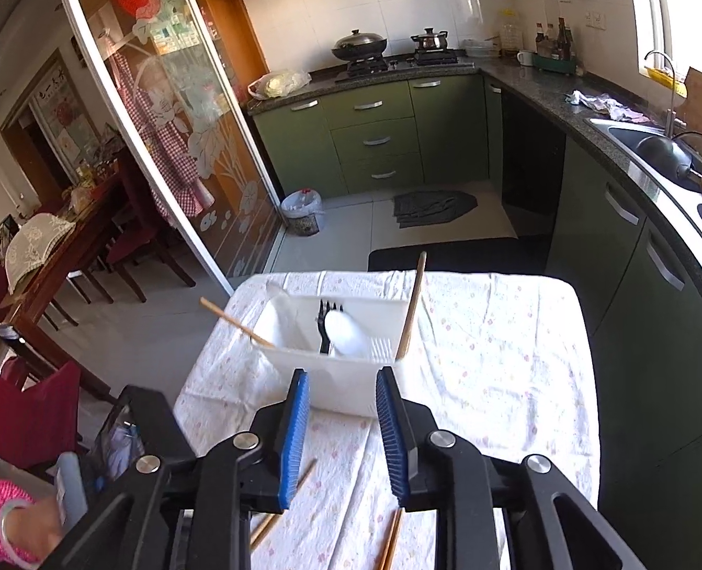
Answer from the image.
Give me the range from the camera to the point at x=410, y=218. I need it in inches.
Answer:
70.8 in
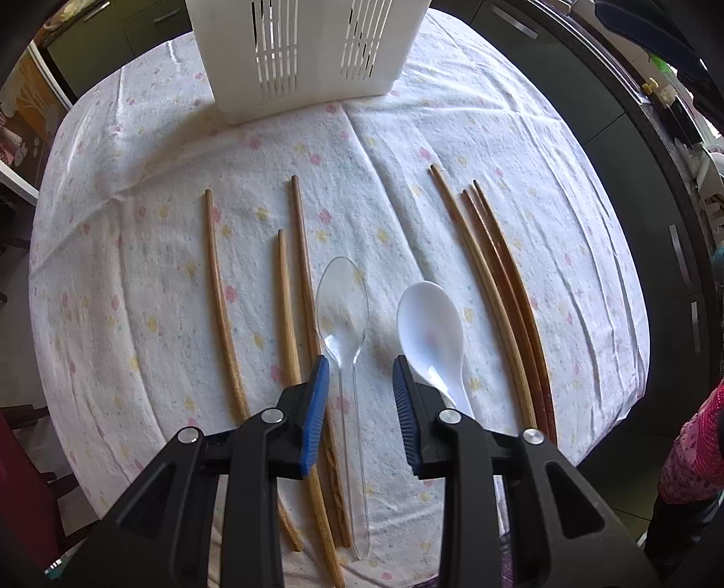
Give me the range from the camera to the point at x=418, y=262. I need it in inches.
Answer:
6.2 in
